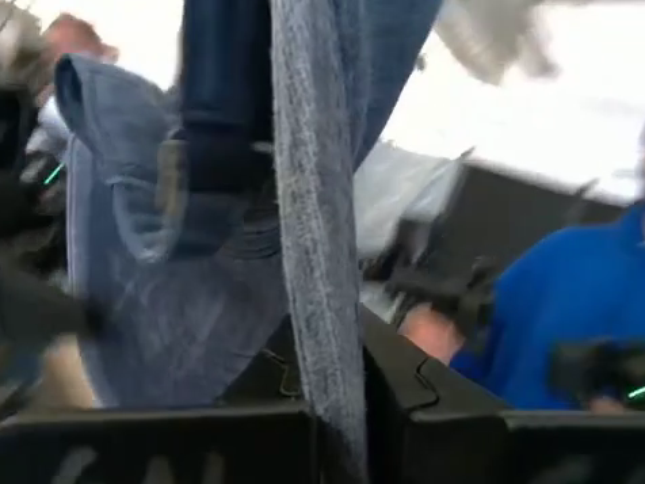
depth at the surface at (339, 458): 7 cm.
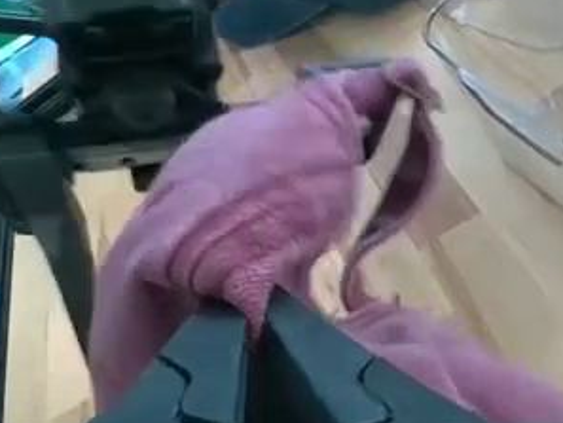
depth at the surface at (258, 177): 11 cm.
